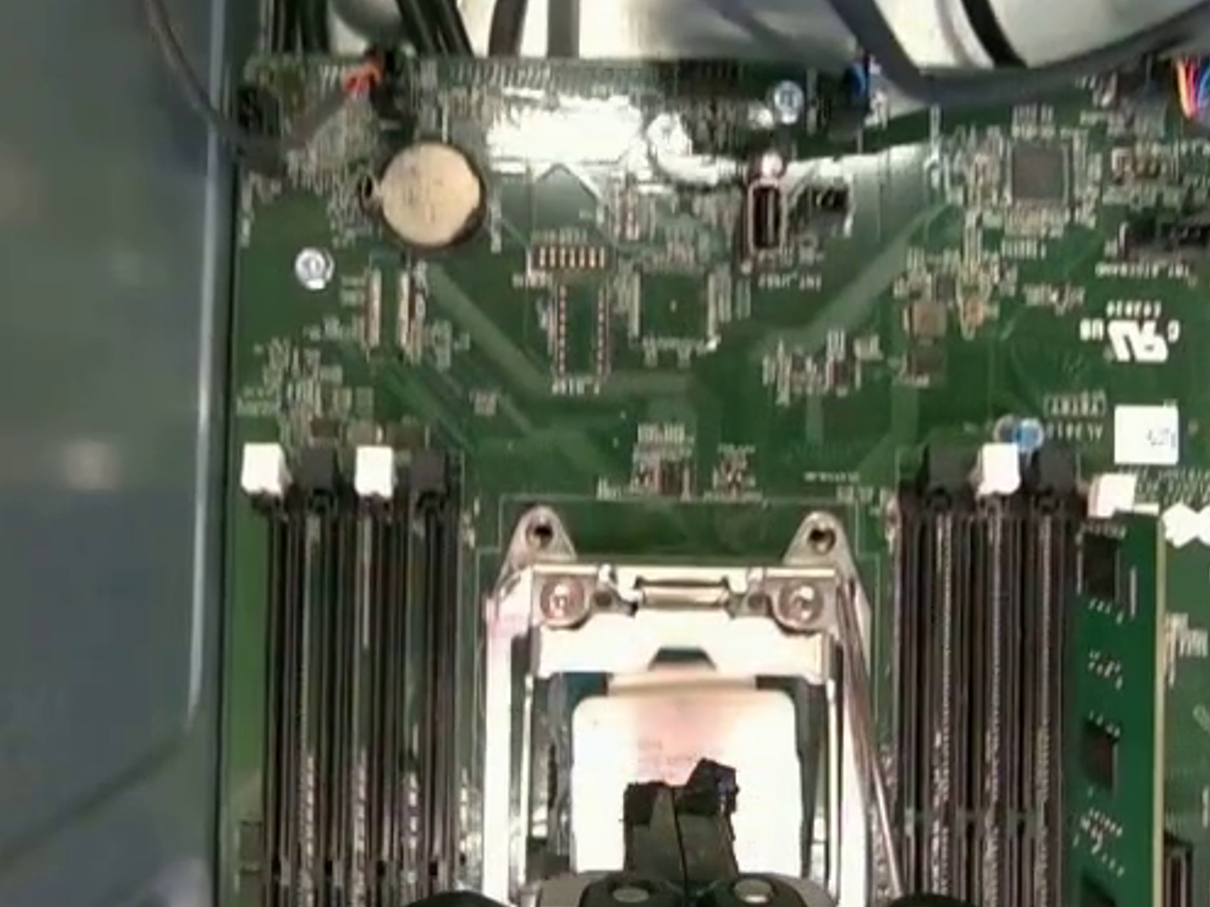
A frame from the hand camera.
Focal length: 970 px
Estimate the distance from the camera to the metal-framed motherboard socket. Round it. 19 cm
Estimate the distance from the camera to the coin battery. Round it. 19 cm
Estimate the distance from the camera to the cpu. Round it. 19 cm
Is the coin battery's width under 4 cm? yes
how far apart the coin battery seen at (429, 196) and the metal-framed motherboard socket seen at (680, 597)
Round it. 9 cm
